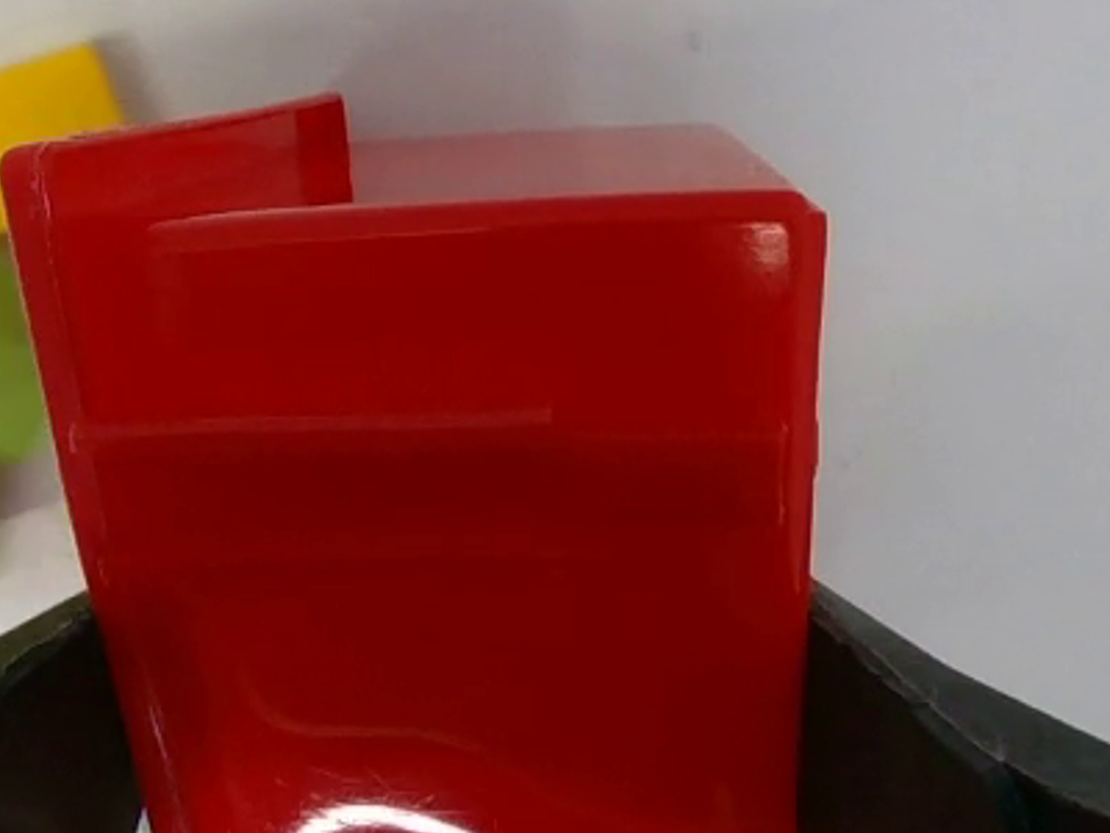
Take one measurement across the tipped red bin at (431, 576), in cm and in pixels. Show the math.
True span ≈ 7.4 cm
Opposite edges: (98, 613), (806, 613)
Span in pixels = 806 - 98 = 708 px
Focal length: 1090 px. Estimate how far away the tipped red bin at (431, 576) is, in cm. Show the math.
Distance = focal length × true span / span in pixels = 1090 × 7.4 / 708 = 11.4 cm
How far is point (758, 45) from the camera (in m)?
0.241
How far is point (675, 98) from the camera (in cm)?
23.8
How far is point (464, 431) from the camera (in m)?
0.104
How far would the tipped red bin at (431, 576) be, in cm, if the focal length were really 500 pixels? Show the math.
Distance = focal length × true span / span in pixels = 500 × 7.4 / 708 = 5.2 cm
